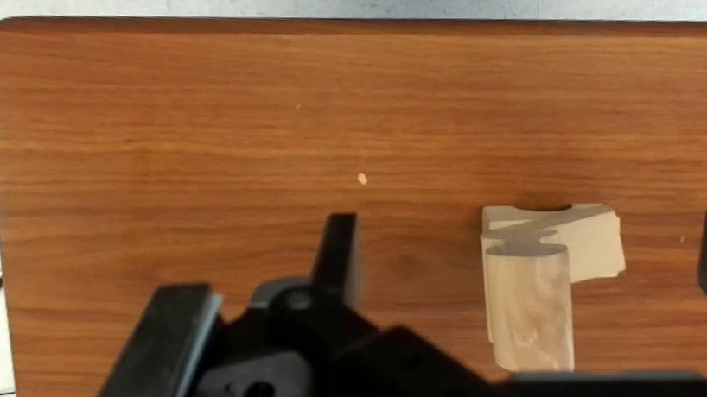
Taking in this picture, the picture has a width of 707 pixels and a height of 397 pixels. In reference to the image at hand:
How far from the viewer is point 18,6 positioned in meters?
1.107

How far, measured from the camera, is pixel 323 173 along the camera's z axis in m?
0.336

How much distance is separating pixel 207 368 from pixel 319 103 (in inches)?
9.09

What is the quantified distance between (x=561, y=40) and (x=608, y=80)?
32 millimetres

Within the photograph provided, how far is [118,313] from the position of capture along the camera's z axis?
1.217 feet

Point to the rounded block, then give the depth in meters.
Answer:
(532,309), 0.267 meters

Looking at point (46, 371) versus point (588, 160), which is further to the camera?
point (46, 371)

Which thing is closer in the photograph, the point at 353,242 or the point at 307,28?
the point at 353,242

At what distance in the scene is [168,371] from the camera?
0.099 m

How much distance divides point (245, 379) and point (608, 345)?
285 mm

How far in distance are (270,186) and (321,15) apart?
2.522ft

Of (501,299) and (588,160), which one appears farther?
(588,160)

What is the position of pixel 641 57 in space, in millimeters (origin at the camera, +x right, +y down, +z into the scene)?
(144, -71, 301)

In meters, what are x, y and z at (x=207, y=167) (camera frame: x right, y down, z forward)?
(-0.075, -0.016, 0.343)

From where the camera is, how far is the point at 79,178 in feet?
1.160

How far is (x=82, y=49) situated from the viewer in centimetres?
33.3

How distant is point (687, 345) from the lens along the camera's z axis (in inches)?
13.46

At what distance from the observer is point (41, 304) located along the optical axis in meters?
0.375
